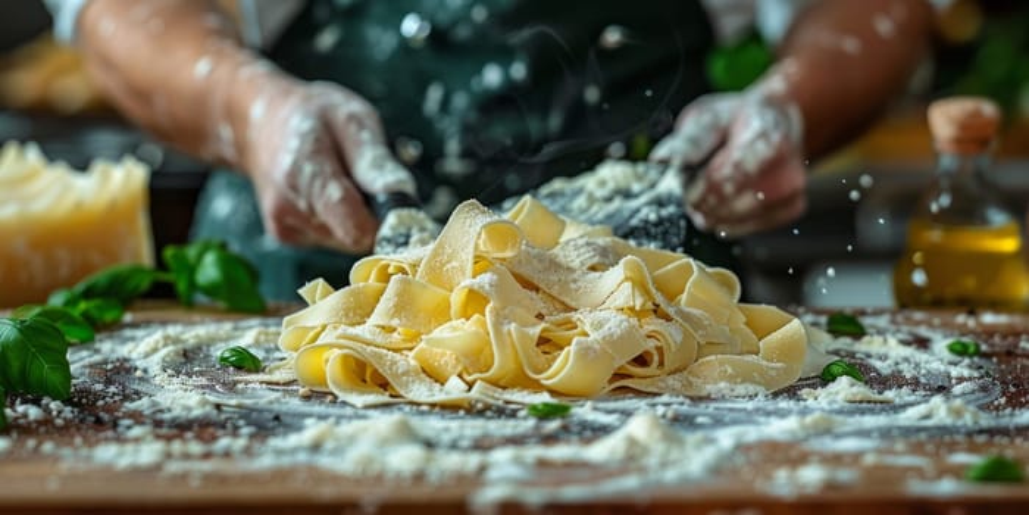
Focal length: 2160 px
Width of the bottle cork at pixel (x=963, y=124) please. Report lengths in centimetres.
Approx. 3.7 centimetres.

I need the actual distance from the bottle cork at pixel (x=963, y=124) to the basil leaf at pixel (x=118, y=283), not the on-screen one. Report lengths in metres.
Approx. 0.463 metres.

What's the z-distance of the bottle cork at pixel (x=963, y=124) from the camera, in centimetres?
Approx. 116.1 centimetres.

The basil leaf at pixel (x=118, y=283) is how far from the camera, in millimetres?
Approx. 1162 millimetres.

